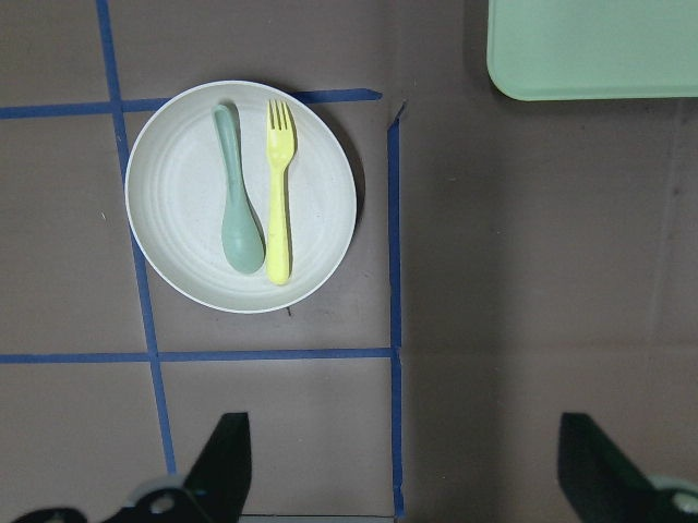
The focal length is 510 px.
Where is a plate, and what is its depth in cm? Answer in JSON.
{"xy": [176, 171], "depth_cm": 45.5}
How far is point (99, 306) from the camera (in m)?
0.493
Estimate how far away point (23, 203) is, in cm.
47.0
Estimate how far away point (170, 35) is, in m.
0.429
